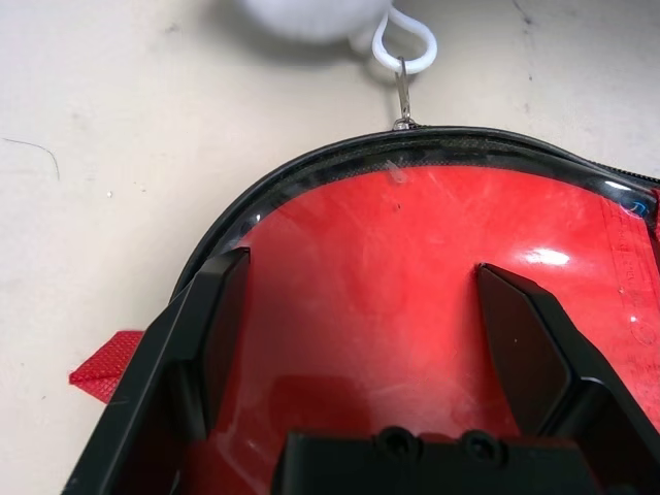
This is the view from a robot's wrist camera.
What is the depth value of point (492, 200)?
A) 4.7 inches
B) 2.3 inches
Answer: A
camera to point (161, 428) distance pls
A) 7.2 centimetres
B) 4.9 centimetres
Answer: A
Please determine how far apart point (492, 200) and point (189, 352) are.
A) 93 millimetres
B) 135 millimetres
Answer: A
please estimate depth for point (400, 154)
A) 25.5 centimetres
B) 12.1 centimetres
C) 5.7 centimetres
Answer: B
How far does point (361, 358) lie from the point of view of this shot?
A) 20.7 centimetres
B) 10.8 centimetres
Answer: B
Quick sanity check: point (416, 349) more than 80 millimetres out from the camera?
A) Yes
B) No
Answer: A
